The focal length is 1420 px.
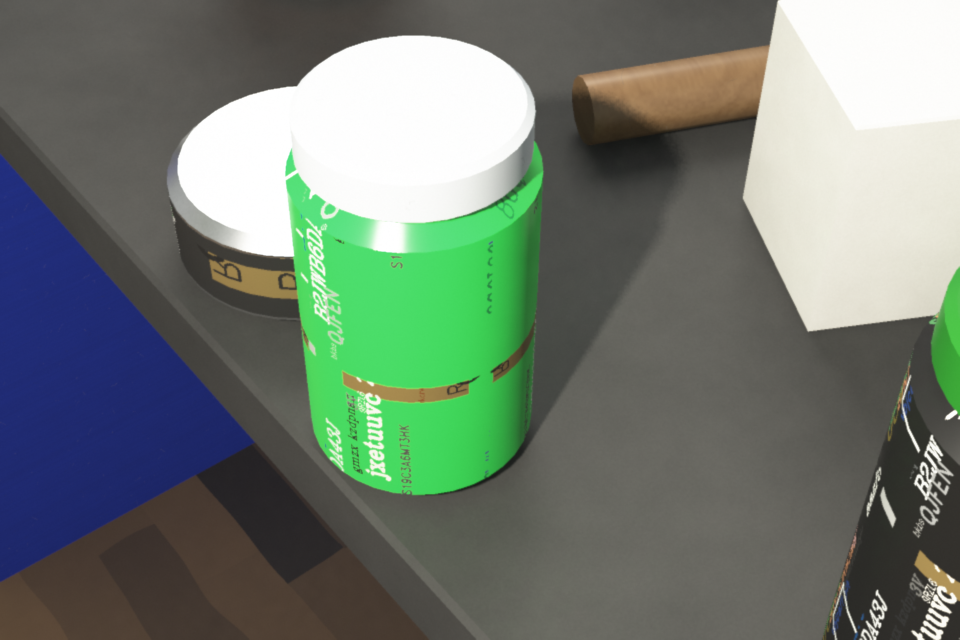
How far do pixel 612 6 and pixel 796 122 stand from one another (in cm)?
16.6

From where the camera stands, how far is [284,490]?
1.280 metres

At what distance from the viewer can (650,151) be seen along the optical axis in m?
0.513

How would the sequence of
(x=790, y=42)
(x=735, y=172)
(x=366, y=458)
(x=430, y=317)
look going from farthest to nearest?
(x=735, y=172), (x=790, y=42), (x=366, y=458), (x=430, y=317)

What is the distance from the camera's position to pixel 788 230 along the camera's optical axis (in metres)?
0.454

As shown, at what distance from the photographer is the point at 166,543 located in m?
1.238

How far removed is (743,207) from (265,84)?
18.6cm

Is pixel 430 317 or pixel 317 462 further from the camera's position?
pixel 317 462

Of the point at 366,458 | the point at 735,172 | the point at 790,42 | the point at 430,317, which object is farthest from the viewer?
the point at 735,172

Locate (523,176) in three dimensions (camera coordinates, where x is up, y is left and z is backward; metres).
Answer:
(0.034, -0.010, -0.340)

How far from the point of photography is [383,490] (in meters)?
0.402

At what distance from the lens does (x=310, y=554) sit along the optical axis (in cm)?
123.1

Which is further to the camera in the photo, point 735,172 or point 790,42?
point 735,172

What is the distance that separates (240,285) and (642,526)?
14.4 centimetres

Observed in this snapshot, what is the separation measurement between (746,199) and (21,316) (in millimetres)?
714

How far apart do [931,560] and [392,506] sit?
15.9 cm

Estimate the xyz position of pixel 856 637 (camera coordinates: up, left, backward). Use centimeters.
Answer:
(-7.3, -8.7, -32.9)

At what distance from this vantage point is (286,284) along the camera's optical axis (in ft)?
1.424

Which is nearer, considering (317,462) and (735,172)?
(317,462)

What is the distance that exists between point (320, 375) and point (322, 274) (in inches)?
1.60

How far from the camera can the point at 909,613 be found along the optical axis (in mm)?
304

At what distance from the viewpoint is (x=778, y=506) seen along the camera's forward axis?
0.399 metres

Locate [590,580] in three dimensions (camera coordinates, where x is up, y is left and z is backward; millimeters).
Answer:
(-70, -30, -381)
